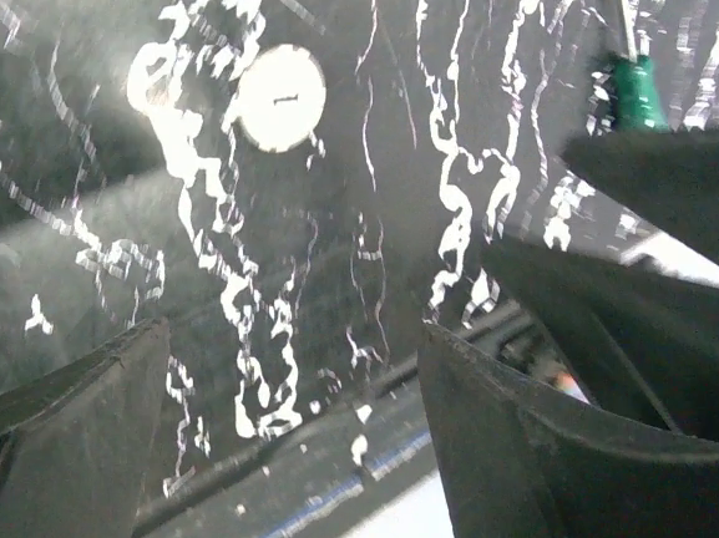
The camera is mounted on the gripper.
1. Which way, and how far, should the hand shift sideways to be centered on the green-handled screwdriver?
right by 217 millimetres
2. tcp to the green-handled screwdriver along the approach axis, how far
207 millimetres
